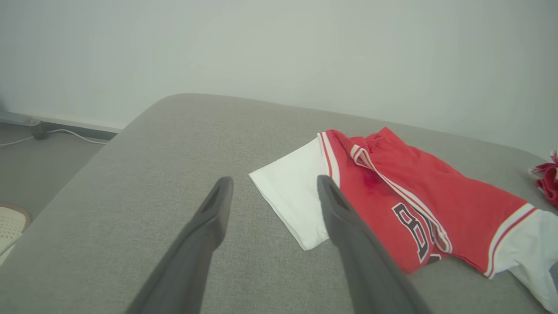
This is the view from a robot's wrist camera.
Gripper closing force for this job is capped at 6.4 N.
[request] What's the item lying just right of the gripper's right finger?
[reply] Red and white garment with lettering
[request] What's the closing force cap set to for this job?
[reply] The closing force is capped at 6.4 N.
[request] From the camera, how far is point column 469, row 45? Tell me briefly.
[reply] Somewhere near 55.7 cm.
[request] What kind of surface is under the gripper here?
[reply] Flat grey fabric-like surface
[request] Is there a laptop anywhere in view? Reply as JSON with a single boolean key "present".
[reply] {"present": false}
